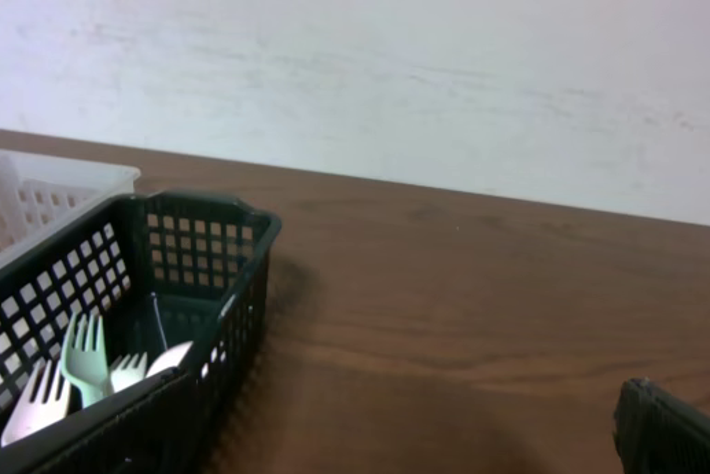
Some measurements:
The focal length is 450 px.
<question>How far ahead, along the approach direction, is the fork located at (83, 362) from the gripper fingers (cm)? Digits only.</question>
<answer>13.9</answer>
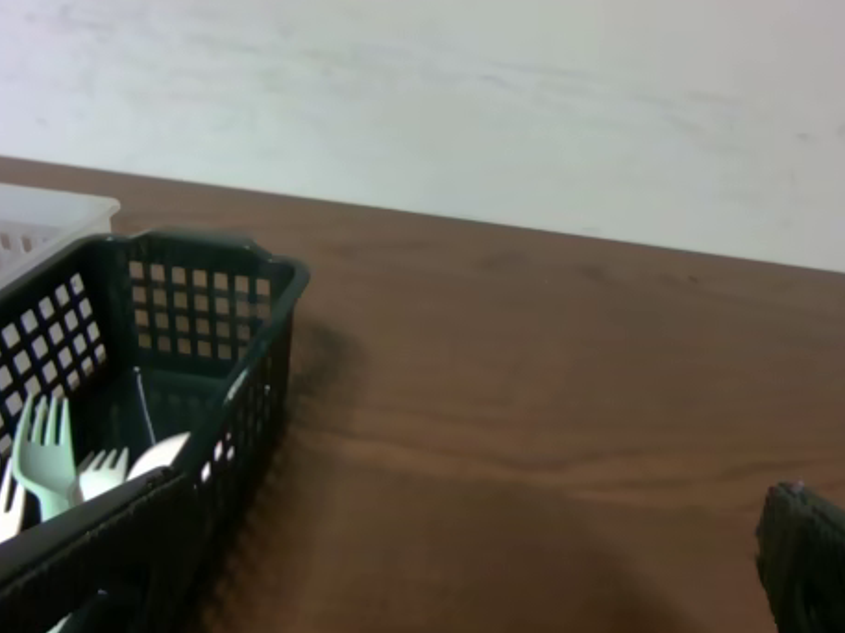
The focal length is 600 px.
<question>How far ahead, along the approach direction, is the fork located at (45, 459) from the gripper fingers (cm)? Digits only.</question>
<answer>14.0</answer>
